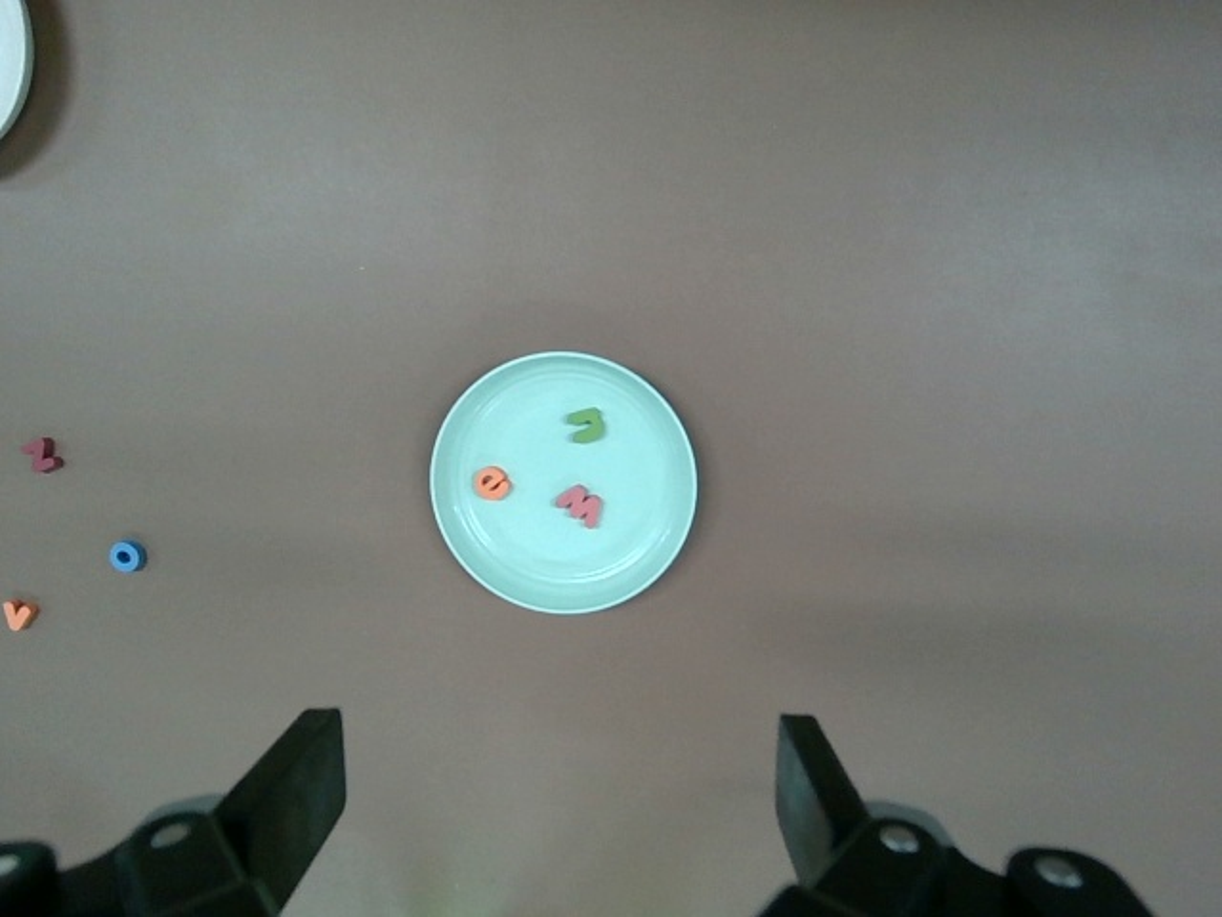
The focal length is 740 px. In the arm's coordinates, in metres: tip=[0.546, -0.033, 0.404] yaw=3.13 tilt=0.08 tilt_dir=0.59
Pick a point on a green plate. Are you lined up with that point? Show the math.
Green plate: pixel (480, 554)
Spot straight below the gripper: (631, 454)
Gap right in the image ≈ -0.117 m
Gap up in the image ≈ -0.077 m
Image right, in the arm's axes = (cos(yaw), sin(yaw)) = (cos(3.13), sin(3.13)) = (-1.000, 0.012)
Image up, in the arm's axes = (-sin(yaw), cos(yaw)) = (-0.012, -1.000)
Move = gap right × image right + gap up × image up = -0.117 × (-1.000, 0.012) + (-0.077) × (-0.012, -1.000) = (0.118, 0.076) m
Goal = tip + move = (0.546, -0.033) + (0.118, 0.076) = (0.664, 0.043) m
Distance to move = √(0.118² + 0.076²) = 0.140 m
Lined up (within 0.02 m)? 0.140 ≥ 0.02, so no
